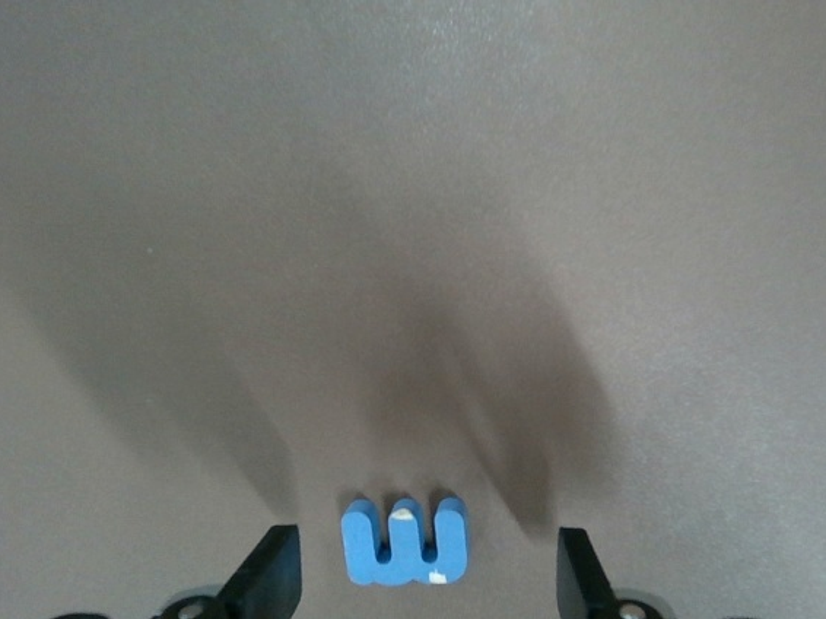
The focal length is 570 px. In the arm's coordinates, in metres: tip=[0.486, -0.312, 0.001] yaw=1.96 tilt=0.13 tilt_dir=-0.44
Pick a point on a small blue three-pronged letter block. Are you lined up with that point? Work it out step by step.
Small blue three-pronged letter block: pixel (407, 539)
Spot straight below the gripper: (427, 568)
Offset right in the image ~ -0.006 m
Offset up in the image ~ 0.009 m
Image right, in the arm's axes = (cos(yaw), sin(yaw)) = (cos(1.96), sin(1.96)) = (-0.379, 0.925)
Image up, in the arm's axes = (-sin(yaw), cos(yaw)) = (-0.925, -0.379)
Move = offset right * image right + offset up * image up = -0.006 * (-0.379, 0.925) + 0.009 * (-0.925, -0.379) = (-0.006, -0.009) m
Target = tip + move = (0.486, -0.312) + (-0.006, -0.009) = (0.480, -0.321) m
Distance to move = sqrt((-0.006)**2 + (-0.009)**2) = 0.011 m
Lined up (within 0.02 m)? 0.011 < 0.02, so yes
